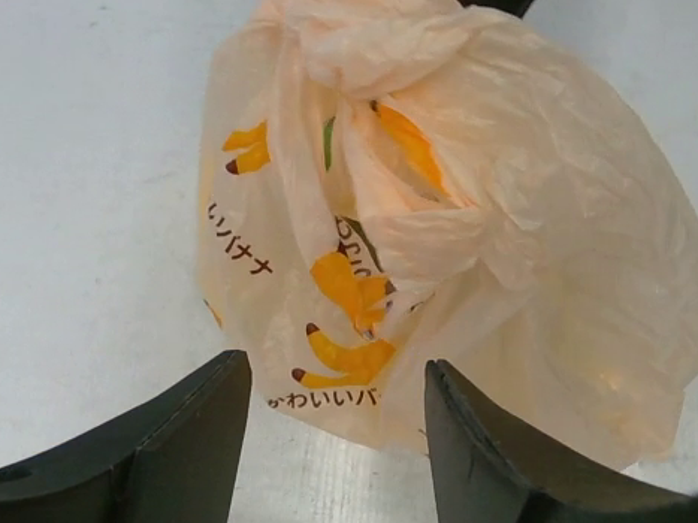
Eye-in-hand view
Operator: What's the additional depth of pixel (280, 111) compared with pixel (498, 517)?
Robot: 14.7 centimeters.
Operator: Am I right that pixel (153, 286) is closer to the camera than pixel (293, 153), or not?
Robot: No.
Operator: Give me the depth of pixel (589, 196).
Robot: 15.7 centimeters.
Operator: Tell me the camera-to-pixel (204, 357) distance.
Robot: 39.9 centimeters.
